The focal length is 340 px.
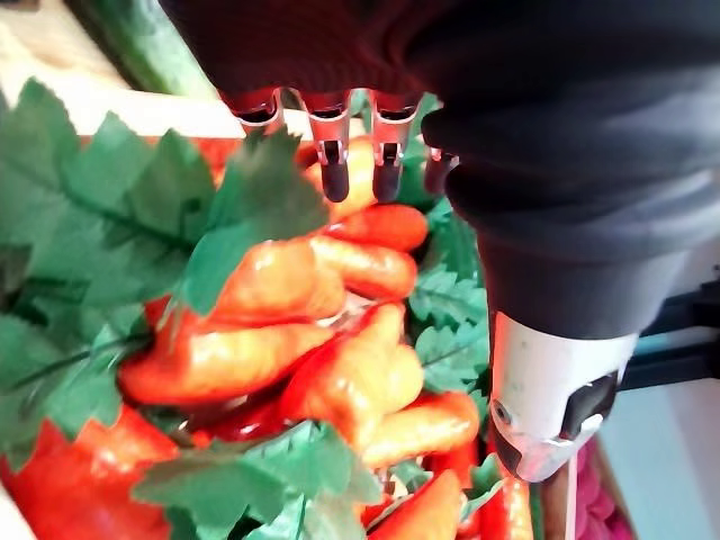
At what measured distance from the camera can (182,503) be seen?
8.3 cm

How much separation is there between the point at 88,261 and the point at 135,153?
3.9 cm

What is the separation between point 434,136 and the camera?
6.3 cm

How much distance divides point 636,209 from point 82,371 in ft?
0.496

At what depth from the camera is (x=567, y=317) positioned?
65 millimetres

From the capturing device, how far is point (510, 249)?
64mm

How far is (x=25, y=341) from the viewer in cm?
10.5

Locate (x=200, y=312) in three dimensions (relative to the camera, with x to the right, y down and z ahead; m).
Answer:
(-0.057, 0.011, 0.115)

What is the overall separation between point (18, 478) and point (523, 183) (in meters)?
0.155

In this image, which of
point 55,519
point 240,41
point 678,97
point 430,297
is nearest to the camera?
point 678,97

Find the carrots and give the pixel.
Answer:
(339,383)

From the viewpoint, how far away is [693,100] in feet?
0.139

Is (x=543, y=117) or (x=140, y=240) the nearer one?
(x=543, y=117)

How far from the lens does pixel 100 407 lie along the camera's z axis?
0.110 metres

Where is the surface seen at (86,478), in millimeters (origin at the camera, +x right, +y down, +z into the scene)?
(-84, 59, 101)

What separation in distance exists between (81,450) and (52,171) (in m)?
0.088

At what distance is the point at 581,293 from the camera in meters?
0.061
